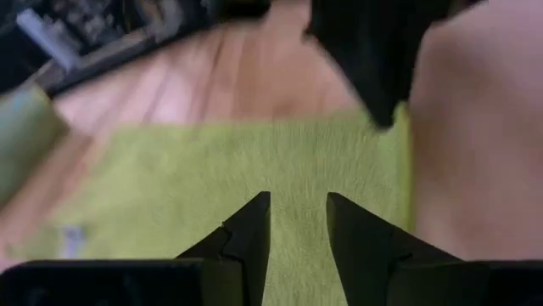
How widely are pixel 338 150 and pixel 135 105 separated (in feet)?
0.919

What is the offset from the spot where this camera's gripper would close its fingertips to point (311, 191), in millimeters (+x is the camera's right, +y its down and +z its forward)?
(11, 1, 45)

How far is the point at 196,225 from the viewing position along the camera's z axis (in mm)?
170

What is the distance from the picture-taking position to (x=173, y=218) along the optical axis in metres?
0.180

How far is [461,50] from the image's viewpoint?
0.177 meters

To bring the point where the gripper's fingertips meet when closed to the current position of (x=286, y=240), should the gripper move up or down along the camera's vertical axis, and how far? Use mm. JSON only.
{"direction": "down", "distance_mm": 24}

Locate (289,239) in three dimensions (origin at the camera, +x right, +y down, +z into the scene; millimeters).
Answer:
(8, 43, 141)

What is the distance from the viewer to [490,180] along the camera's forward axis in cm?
12.0

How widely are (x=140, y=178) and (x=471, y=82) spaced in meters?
0.241

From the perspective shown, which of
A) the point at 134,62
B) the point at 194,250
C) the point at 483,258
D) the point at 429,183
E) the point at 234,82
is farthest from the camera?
the point at 134,62

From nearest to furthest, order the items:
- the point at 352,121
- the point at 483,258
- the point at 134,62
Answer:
1. the point at 483,258
2. the point at 352,121
3. the point at 134,62

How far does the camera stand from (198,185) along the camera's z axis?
7.52 inches

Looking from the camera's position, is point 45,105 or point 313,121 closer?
point 313,121

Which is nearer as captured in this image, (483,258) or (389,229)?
(389,229)

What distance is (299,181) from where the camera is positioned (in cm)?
16.3

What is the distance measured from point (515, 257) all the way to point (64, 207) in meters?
0.313

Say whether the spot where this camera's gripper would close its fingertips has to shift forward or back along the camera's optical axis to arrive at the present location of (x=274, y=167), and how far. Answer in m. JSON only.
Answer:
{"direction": "forward", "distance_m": 0.068}

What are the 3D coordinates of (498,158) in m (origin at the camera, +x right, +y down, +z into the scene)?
(0.103, 0.001, 0.125)

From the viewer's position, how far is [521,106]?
13.6 cm

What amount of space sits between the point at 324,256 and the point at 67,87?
23.20 inches

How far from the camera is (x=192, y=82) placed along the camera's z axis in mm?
317

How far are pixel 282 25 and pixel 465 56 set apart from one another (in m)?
0.208

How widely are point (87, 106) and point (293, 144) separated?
382 millimetres

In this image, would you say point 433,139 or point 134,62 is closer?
point 433,139

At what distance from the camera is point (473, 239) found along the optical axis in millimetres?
109

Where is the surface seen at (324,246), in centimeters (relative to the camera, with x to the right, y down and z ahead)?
(2.4, 4.3, 13.2)

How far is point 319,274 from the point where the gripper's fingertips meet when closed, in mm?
39
